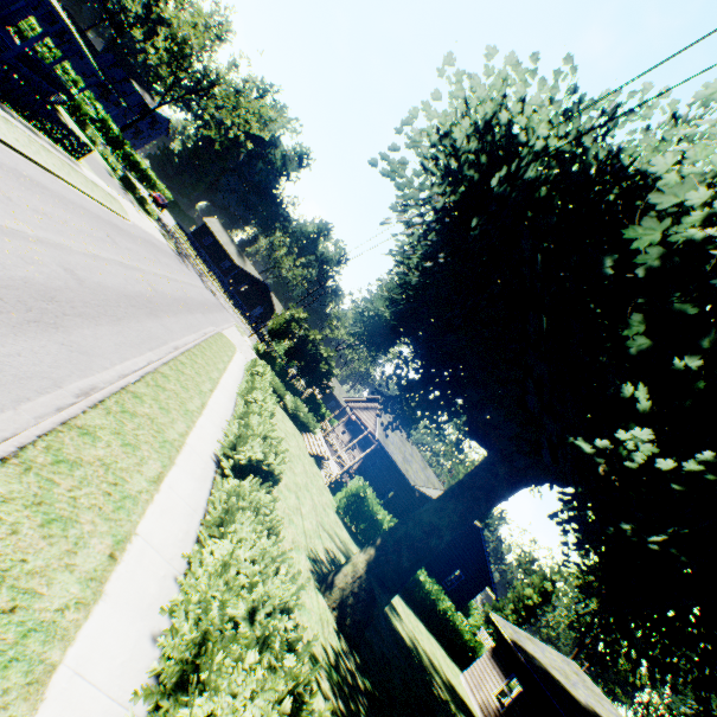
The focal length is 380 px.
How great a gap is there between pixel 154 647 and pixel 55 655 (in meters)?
1.34

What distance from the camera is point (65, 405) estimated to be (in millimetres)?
6656

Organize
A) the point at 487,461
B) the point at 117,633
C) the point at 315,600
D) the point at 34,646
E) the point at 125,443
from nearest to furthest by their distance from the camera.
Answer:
the point at 34,646 → the point at 117,633 → the point at 125,443 → the point at 315,600 → the point at 487,461

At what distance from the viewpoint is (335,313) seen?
193 ft

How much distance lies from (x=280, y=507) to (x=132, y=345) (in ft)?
23.2

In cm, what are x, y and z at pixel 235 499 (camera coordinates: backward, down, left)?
(-859, 321, 279)

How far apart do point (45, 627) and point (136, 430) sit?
179 inches

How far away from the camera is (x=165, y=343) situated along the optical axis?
47.1 feet

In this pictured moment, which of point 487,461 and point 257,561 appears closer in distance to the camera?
point 257,561

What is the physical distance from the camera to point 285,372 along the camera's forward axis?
143 feet

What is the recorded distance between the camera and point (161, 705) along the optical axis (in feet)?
13.8

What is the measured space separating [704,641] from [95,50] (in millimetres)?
100695

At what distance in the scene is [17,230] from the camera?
9.61 meters

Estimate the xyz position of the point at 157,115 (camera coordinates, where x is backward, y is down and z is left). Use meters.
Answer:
(-70.66, -43.99, 36.49)

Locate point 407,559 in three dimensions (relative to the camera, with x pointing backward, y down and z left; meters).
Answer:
(-11.20, 6.05, -1.47)

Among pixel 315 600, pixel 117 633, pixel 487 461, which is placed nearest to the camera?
pixel 117 633

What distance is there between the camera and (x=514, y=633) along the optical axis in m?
20.9

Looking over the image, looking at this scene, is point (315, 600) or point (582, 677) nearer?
point (315, 600)

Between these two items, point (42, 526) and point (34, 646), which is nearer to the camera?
point (34, 646)

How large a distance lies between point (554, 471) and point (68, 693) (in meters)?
7.35

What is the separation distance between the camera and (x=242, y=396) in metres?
18.1

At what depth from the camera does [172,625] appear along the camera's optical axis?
192 inches

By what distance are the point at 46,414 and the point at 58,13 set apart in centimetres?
2561
